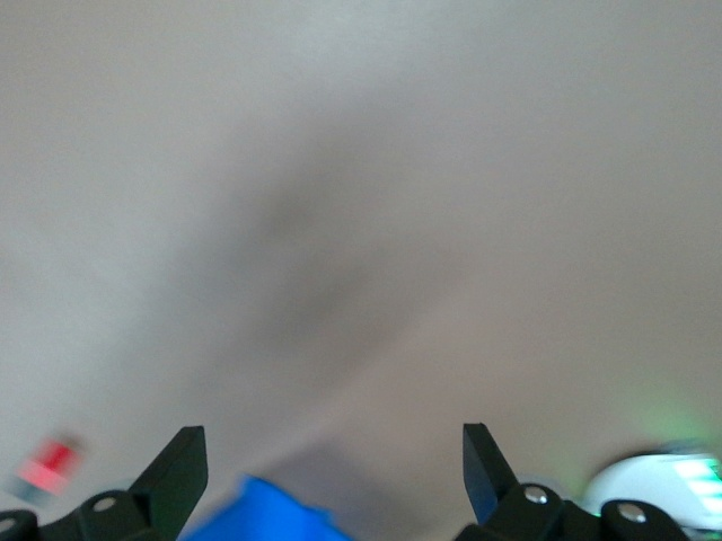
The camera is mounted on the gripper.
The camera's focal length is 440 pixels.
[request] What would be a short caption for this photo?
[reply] Gripper view of a pale, blurry surface
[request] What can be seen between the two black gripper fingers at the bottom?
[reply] A bright blue, angular object
[request] Range to the point near <265, 515>?
[reply] roughly 56.9 centimetres
[request] Estimate the distance from the camera to pixel <466, 178>.
[reply] roughly 44.9 centimetres
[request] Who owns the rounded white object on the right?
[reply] The photo doesn't show who owns it, so I can't tell.
[request] The point near <51, 464> and the point near <265, 515>: distance?
[reply] roughly 29.8 centimetres
[request] Looking at this photo, what's the depth of the point near <51, 464>?
[reply] roughly 58.2 centimetres
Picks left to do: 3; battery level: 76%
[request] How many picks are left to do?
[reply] There are 3 picks left to do.
